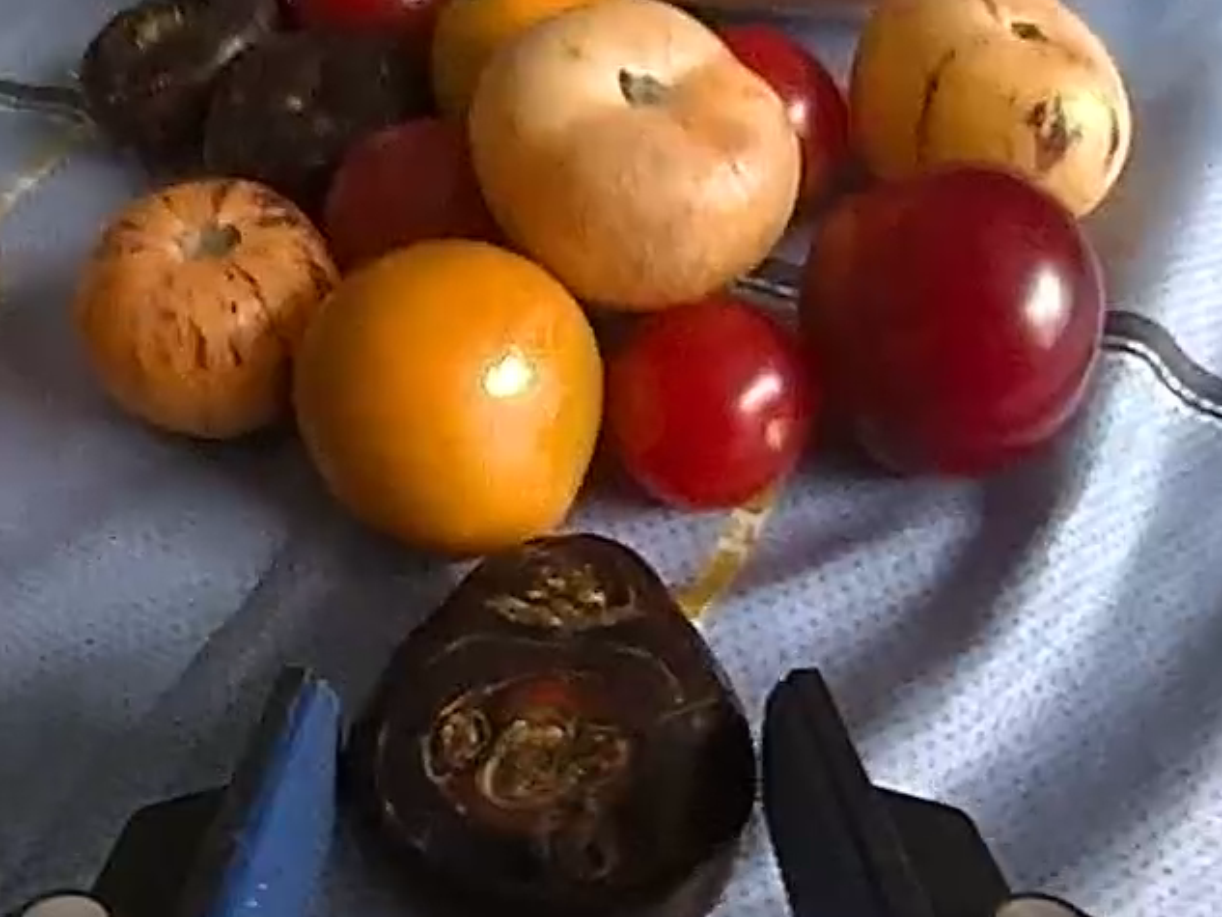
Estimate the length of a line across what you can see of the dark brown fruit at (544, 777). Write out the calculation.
True size ≈ 4.0 cm
Endpoints: (401, 885), (711, 652)
Size in pixels = √((711 − 401)² + (885 − 652)²) = 388 px
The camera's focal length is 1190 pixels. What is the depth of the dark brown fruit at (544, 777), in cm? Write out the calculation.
Distance from the camera = focal length × true size ÷ size in pixels = 1190 × 4.0 ÷ 388 = 12.3 cm
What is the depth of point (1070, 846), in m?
0.12
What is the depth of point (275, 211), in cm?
16.7
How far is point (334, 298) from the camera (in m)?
0.15
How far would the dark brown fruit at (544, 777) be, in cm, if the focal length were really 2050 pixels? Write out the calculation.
Distance from the camera = focal length × true size ÷ size in pixels = 2050 × 4.0 ÷ 388 = 21.1 cm
